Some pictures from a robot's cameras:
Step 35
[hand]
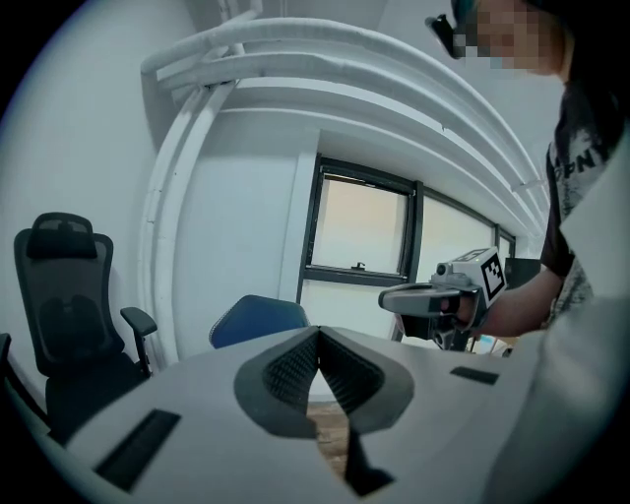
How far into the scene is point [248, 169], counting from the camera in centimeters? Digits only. 75.2
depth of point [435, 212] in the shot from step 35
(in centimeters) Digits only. 118.7
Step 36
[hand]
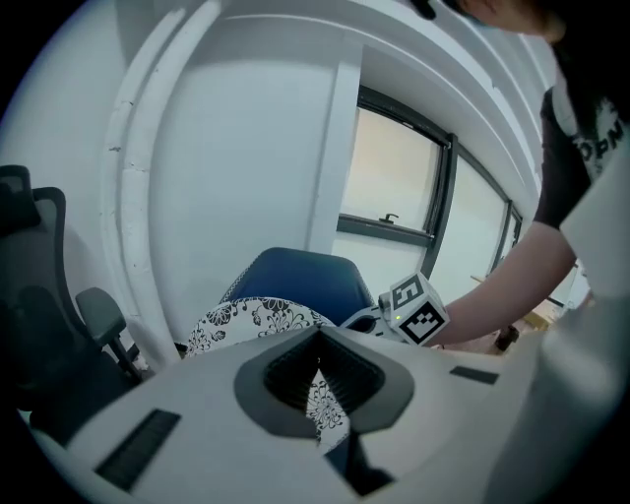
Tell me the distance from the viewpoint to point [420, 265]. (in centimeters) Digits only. 108.0
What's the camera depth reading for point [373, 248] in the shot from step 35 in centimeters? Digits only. 117.0
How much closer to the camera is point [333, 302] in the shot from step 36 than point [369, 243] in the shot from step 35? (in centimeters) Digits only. 76.2
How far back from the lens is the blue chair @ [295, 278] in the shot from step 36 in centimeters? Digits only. 40.5
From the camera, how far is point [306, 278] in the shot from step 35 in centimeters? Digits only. 106.5
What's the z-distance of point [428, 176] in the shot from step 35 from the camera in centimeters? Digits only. 98.9
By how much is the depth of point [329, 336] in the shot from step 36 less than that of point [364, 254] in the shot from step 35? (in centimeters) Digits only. 107.1
